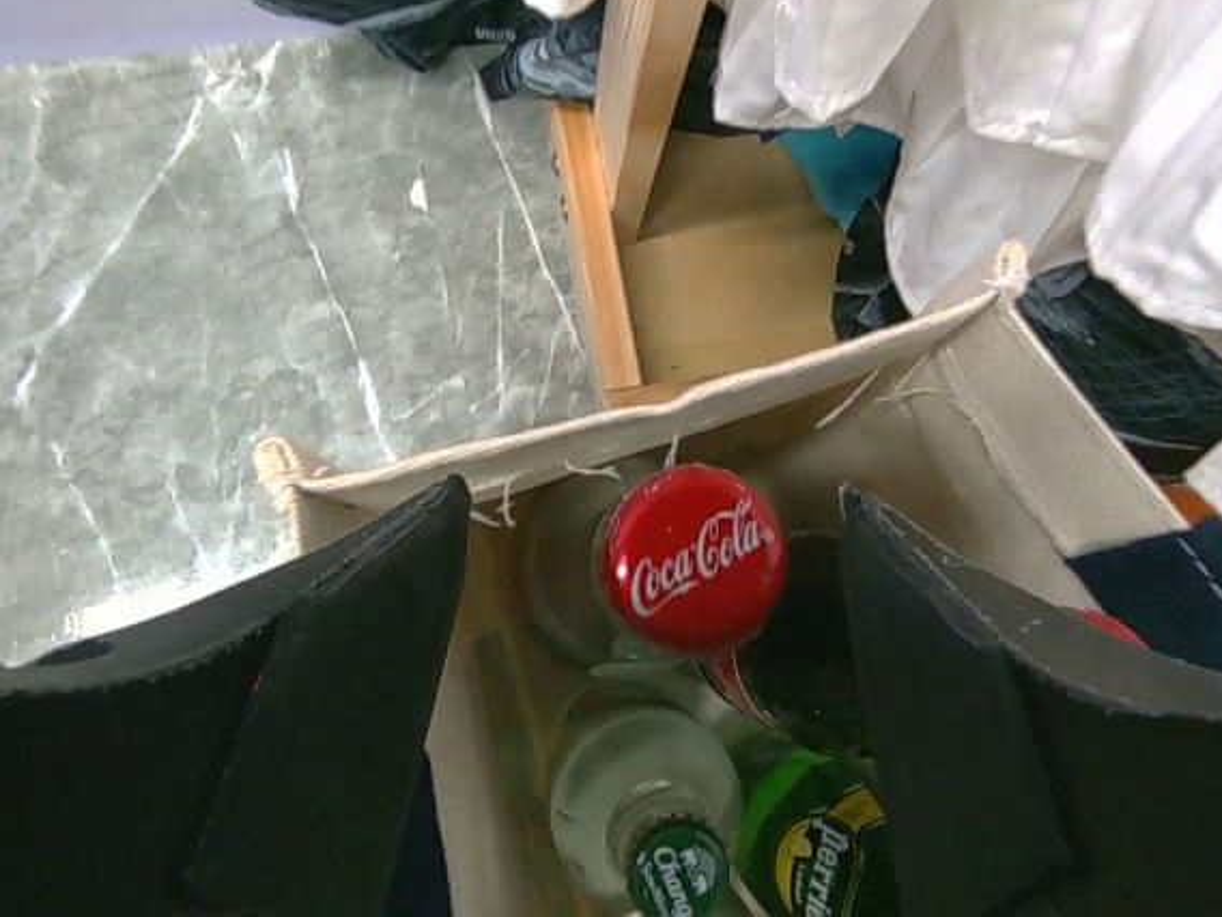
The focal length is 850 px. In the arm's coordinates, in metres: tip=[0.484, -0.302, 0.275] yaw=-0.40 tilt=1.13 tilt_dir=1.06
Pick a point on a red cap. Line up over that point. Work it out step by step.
Red cap: at (650, 513)
Going straight down, the gripper lands at: (652, 505)
Offset right in the picture ~ -0.005 m
Offset up in the picture ~ -0.004 m
Picture right, in the arm's axes = (cos(yaw), sin(yaw)) = (cos(-0.40), sin(-0.40)) = (0.921, -0.389)
Picture up, in the arm's axes = (-sin(yaw), cos(yaw)) = (0.389, 0.921)
Move = offset right * picture right + offset up * picture up = -0.005 * (0.921, -0.389) + (-0.004) * (0.389, 0.921) = (-0.006, -0.002) m
New position = tip + move = (0.484, -0.302) + (-0.006, -0.002) = (0.478, -0.304) m
Length of the move = sqrt((-0.006)**2 + (-0.002)**2) = 0.006 m
Lined up before moving (within 0.02 m)? 0.006 < 0.02, so yes
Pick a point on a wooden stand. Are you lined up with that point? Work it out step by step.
Wooden stand: at (670, 13)
Going straight down, the gripper lands at: (652, 505)
Offset right in the picture ~ 0.013 m
Offset up in the picture ~ 0.150 m
Picture right, in the arm's axes = (cos(yaw), sin(yaw)) = (cos(-0.40), sin(-0.40)) = (0.921, -0.389)
Picture up, in the arm's axes = (-sin(yaw), cos(yaw)) = (0.389, 0.921)
Move = offset right * picture right + offset up * picture up = 0.013 * (0.921, -0.389) + 0.150 * (0.389, 0.921) = (0.070, 0.133) m
New position = tip + move = (0.484, -0.302) + (0.070, 0.133) = (0.554, -0.169) m
Length of the move = sqrt(0.070**2 + 0.133**2) = 0.150 m
Lined up (within 0.02 m)? 0.150 >= 0.02, so no
